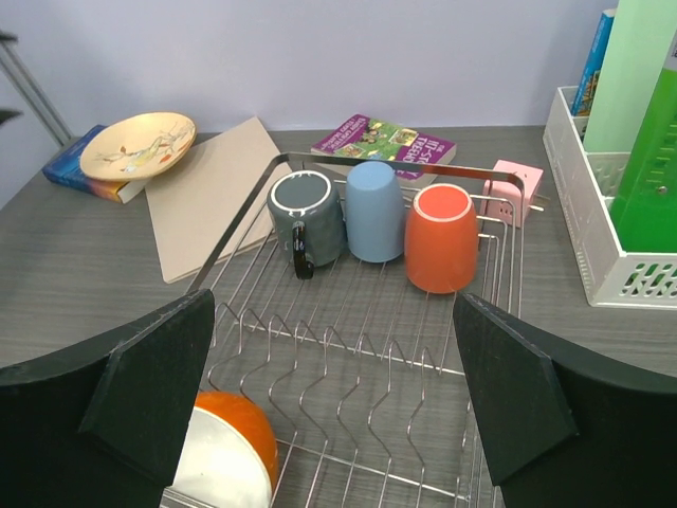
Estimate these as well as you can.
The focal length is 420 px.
Prompt: Which would be the incorrect pick if the instruction was 'take the one on the left in this view', the orange cup at x=440, y=235 or the grey mug?
Response: the orange cup

Prompt: To get closer to the orange cup at x=440, y=235, which way should the gripper slide sideways in the camera's view, left or right?
Response: right

